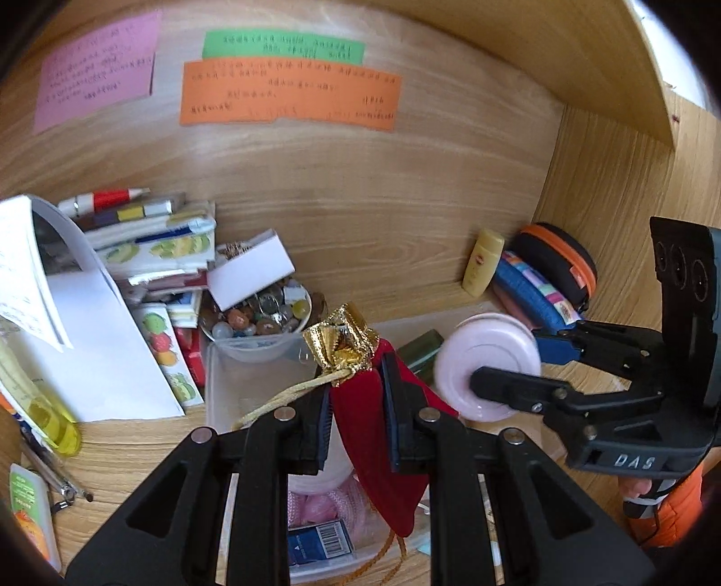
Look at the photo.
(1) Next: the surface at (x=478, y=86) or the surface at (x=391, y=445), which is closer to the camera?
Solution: surface at (x=391, y=445)
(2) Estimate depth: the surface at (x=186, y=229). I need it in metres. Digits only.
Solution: 0.169
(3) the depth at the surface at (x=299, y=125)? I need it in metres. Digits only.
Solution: 0.216
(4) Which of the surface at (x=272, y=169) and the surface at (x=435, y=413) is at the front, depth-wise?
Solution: surface at (x=435, y=413)
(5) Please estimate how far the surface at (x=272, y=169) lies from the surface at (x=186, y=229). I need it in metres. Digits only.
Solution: 0.103
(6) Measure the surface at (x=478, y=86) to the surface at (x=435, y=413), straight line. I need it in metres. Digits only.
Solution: 0.353
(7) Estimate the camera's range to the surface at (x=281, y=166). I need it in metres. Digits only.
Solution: 0.234
